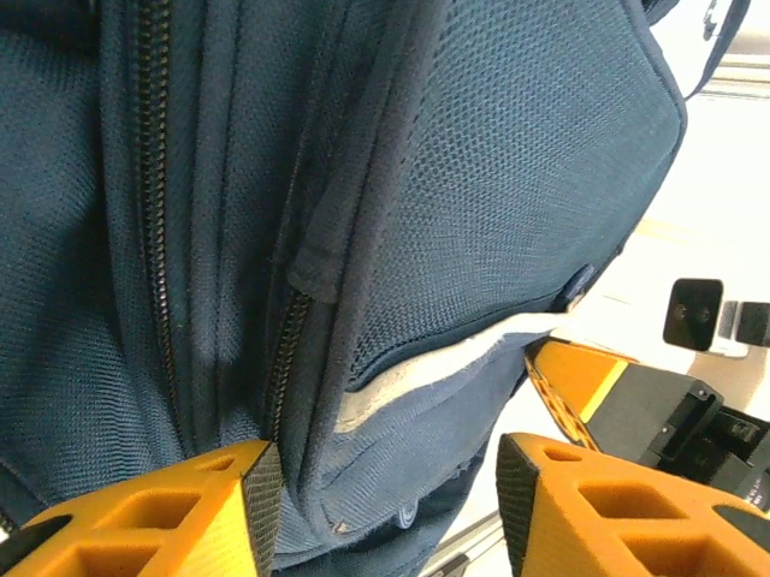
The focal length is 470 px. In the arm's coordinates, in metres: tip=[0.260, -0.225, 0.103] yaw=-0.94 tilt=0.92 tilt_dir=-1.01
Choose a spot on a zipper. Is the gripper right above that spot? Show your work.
Zipper: pixel (149, 182)
Going straight down, the gripper lands at: (216, 350)
Offset right in the image ≈ -0.015 m
Offset up in the image ≈ 0.053 m
Image right, in the arm's axes = (cos(yaw), sin(yaw)) = (cos(-0.94), sin(-0.94)) = (0.590, -0.808)
Image up, in the arm's axes = (-sin(yaw), cos(yaw)) = (0.808, 0.590)
Move = offset right * image right + offset up * image up = -0.015 * (0.590, -0.808) + 0.053 * (0.808, 0.590) = (0.034, 0.043) m
Target = tip + move = (0.260, -0.225) + (0.034, 0.043) = (0.294, -0.182) m
Distance to move = sqrt(0.034^2 + 0.043^2) = 0.055 m
Lined up (within 0.02 m)? 0.055 >= 0.02, so no
